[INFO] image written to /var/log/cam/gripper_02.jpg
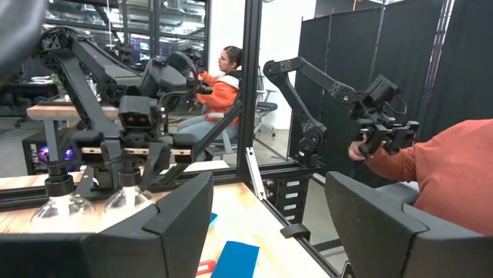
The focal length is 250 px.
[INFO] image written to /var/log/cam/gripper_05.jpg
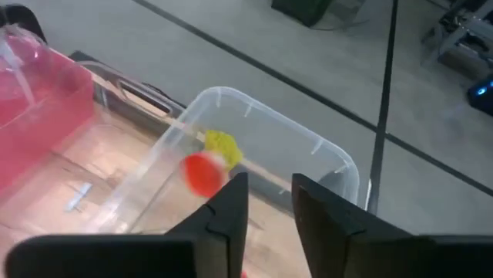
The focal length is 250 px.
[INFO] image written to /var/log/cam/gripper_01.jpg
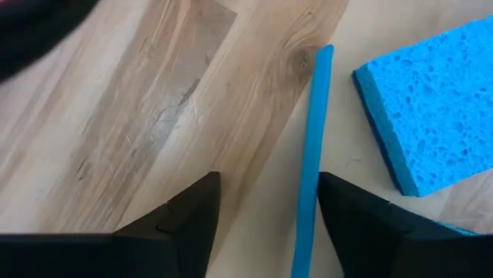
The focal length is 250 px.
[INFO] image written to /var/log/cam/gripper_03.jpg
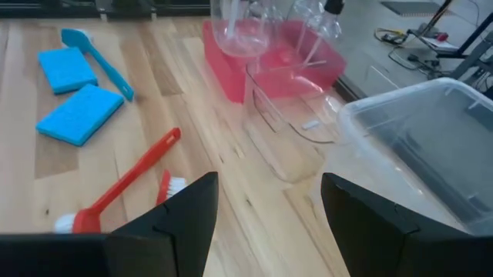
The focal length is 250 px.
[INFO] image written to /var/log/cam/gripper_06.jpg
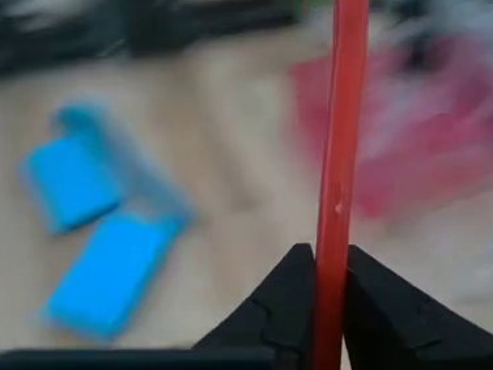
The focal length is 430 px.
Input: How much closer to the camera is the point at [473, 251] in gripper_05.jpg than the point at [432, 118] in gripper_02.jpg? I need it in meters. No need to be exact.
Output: 1.6 m
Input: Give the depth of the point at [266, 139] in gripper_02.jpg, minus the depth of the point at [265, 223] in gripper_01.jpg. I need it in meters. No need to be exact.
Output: 3.7 m
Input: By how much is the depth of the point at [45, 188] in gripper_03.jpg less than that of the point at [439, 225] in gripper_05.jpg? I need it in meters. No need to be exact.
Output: 1.3 m
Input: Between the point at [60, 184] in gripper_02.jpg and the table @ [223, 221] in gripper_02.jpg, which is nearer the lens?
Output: the point at [60, 184] in gripper_02.jpg
